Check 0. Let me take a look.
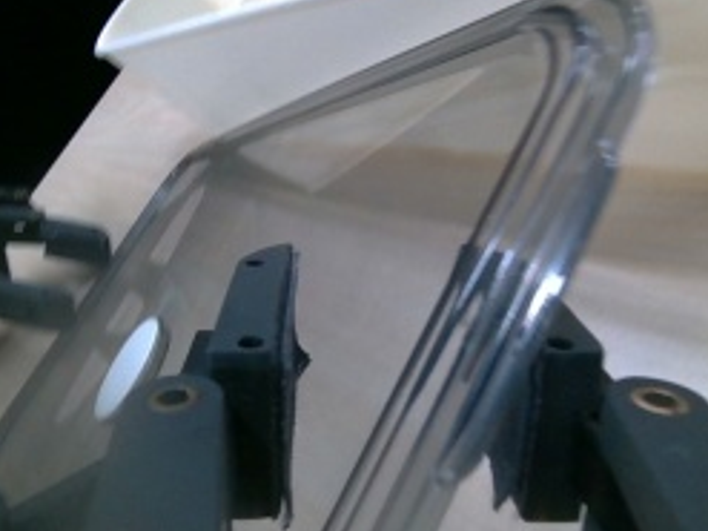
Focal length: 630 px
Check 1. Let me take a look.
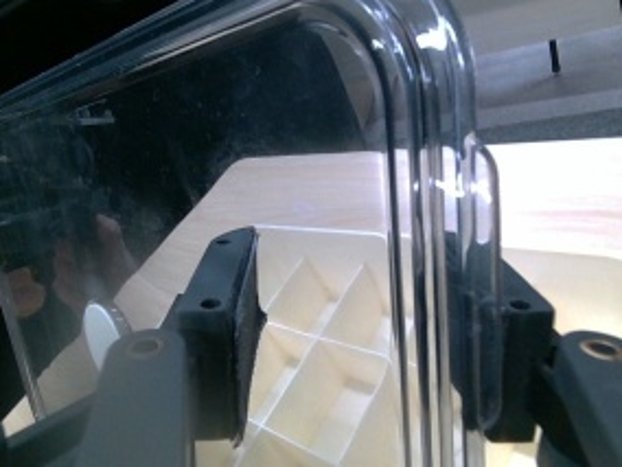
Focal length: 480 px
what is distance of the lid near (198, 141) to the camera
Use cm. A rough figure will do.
14 centimetres.

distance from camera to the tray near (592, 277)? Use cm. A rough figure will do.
23 centimetres.

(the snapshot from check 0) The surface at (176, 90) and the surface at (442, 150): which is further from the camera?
The surface at (176, 90).

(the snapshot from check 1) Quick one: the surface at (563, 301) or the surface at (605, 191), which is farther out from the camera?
The surface at (605, 191).

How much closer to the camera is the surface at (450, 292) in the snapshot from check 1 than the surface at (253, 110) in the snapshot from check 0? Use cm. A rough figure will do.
18 centimetres.

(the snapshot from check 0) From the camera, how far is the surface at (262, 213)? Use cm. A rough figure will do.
26 centimetres.

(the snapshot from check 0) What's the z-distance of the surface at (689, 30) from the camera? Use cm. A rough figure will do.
11 centimetres.

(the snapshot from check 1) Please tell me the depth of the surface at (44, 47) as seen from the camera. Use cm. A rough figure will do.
120 centimetres.

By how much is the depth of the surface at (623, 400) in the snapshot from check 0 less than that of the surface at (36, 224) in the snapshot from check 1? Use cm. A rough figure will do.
17 centimetres.

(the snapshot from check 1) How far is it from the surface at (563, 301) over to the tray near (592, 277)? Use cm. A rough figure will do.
3 centimetres.

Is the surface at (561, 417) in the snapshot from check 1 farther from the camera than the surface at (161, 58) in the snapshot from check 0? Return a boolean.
False

